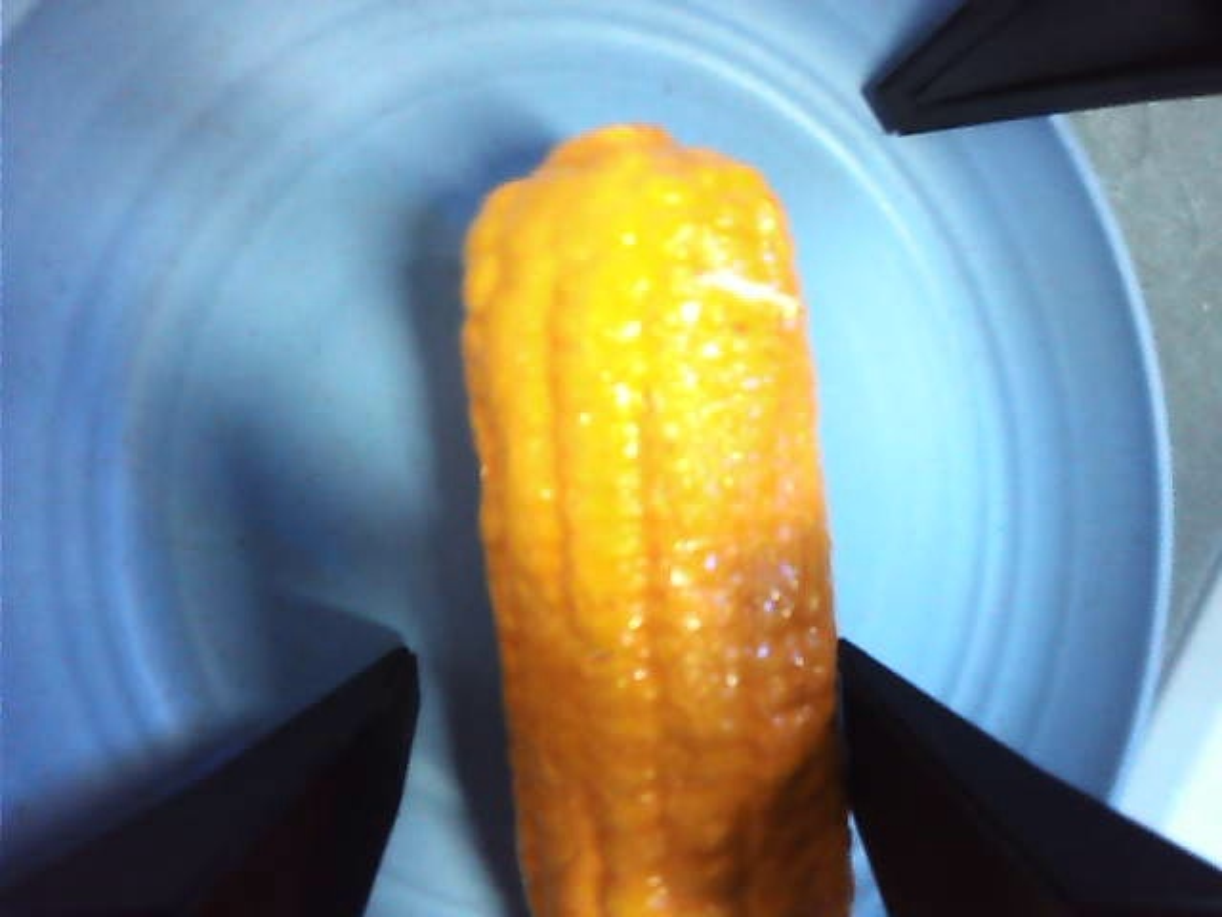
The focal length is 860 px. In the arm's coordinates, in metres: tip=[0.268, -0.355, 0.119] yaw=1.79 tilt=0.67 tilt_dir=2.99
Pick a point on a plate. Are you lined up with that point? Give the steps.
Plate: at (243, 186)
Spot straight below the gripper: (632, 668)
Offset right in the image ≈ -0.057 m
Offset up in the image ≈ 0.063 m
Image right, in the arm's axes = (cos(yaw), sin(yaw)) = (cos(1.79), sin(1.79)) = (-0.217, 0.976)
Image up, in the arm's axes = (-sin(yaw), cos(yaw)) = (-0.976, -0.217)
Move = offset right × image right + offset up × image up = -0.057 × (-0.217, 0.976) + 0.063 × (-0.976, -0.217) = (-0.049, -0.069) m
New position = tip + move = (0.268, -0.355) + (-0.049, -0.069) = (0.219, -0.424) m
Distance to move = √((-0.049)² + (-0.069)²) = 0.085 m
Lined up (within 0.02 m)? 0.085 ≥ 0.02, so no
